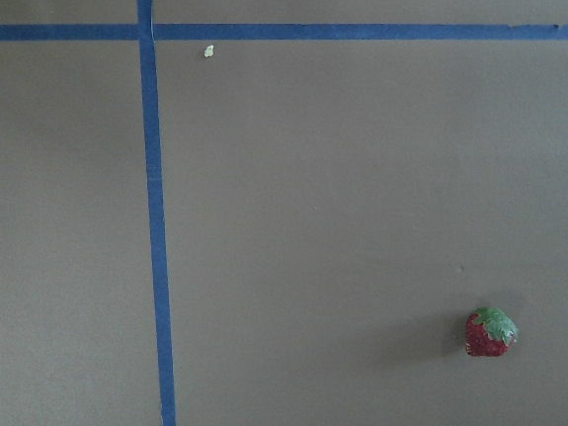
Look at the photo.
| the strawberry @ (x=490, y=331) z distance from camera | 0.299 m |
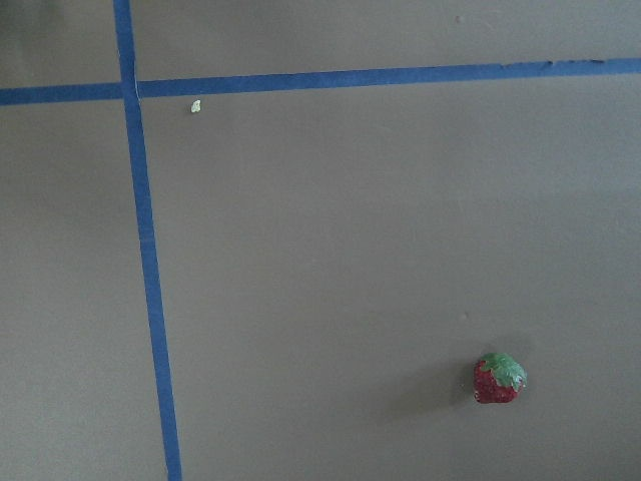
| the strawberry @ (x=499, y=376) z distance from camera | 0.298 m |
